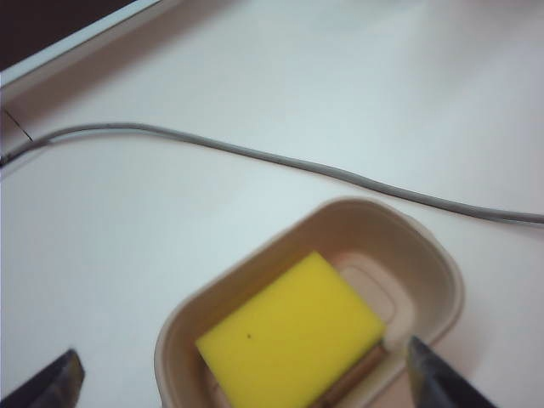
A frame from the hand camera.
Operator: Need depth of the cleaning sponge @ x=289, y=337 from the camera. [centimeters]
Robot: Approx. 24.5cm.
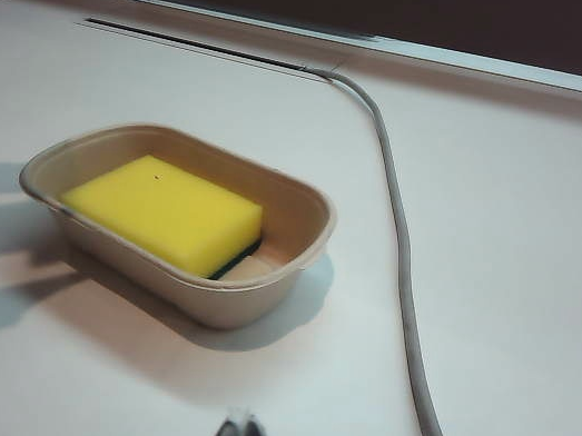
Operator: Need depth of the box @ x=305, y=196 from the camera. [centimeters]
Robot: Approx. 31.1cm.
